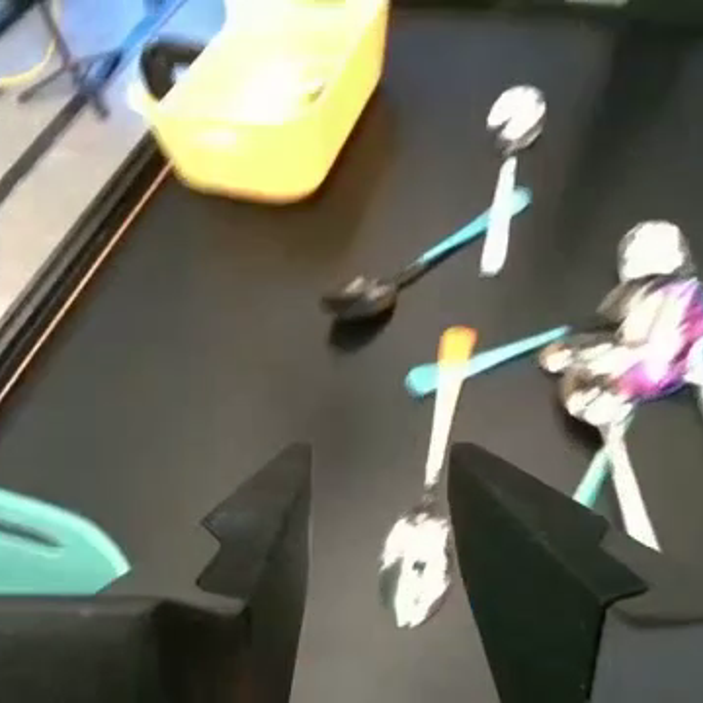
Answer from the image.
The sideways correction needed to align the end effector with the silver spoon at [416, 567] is 1.4in to the right.
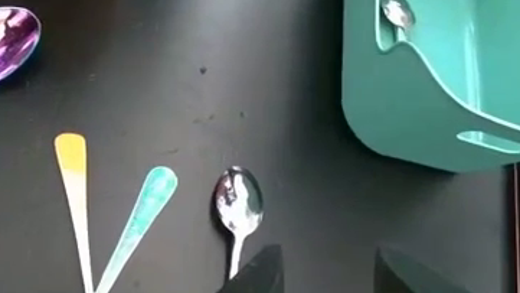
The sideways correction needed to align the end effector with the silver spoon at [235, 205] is 1.7in to the left.
